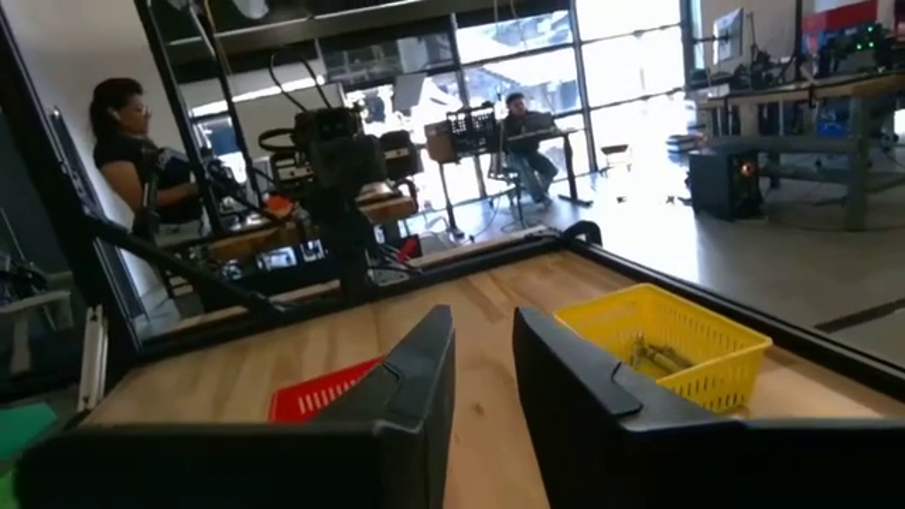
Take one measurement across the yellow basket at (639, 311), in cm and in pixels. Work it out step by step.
Physical span ≈ 15.5 cm
Edge pixels: (584, 303), (754, 380)
Span in pixels = √((754 − 584)² + (380 − 303)²) = 187 px
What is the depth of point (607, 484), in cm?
6.2
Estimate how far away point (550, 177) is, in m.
4.50
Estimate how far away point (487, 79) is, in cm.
434.1
